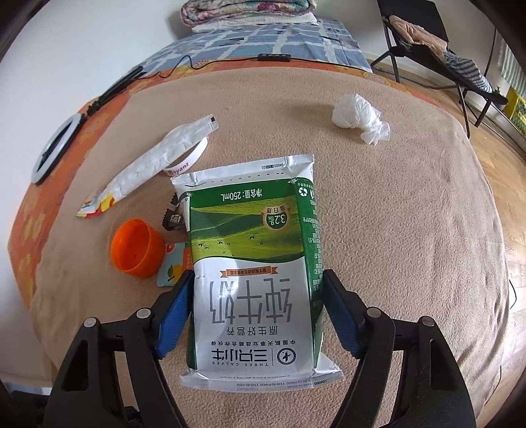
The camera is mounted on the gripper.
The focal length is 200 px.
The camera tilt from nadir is 27°.
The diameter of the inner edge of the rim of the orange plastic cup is 41 millimeters.
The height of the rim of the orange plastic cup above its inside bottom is 20 millimeters.
